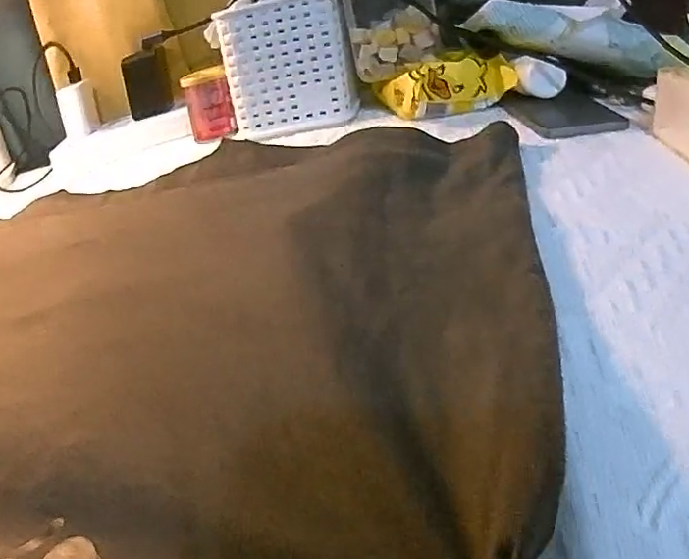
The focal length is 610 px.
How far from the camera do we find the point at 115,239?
0.339 m

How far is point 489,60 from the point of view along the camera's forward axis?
0.427 meters

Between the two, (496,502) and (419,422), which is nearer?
(496,502)

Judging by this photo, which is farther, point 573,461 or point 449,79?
point 449,79

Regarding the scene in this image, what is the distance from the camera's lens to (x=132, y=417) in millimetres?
196

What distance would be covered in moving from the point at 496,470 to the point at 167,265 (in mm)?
199

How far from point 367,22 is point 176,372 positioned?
1.081 ft

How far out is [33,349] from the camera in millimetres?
258

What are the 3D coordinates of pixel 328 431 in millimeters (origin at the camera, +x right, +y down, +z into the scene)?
(-5, 42, 165)

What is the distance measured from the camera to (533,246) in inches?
9.16

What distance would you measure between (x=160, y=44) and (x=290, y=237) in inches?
15.09

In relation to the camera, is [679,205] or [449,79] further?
[449,79]

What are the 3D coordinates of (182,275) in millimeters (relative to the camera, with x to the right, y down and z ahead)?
(-75, -5, 274)

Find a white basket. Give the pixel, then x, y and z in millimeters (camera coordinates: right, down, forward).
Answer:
(291, 66), at (-47, -167, 454)

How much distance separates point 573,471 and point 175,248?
22.3cm

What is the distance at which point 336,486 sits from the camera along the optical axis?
149 millimetres

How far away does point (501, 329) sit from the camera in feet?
0.625

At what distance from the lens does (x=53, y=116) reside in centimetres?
61.7
